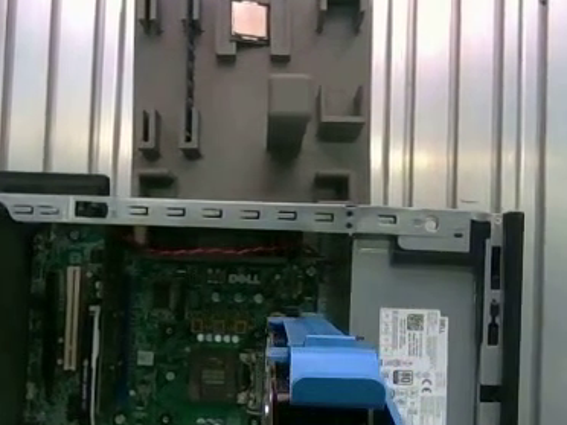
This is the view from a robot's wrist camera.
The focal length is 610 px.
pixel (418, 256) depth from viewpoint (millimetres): 371
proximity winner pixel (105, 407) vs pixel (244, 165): pixel (105, 407)
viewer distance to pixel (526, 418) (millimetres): 524
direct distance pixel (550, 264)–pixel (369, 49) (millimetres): 251
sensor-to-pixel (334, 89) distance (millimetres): 542
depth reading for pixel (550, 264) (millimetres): 539
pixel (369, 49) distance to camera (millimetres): 552
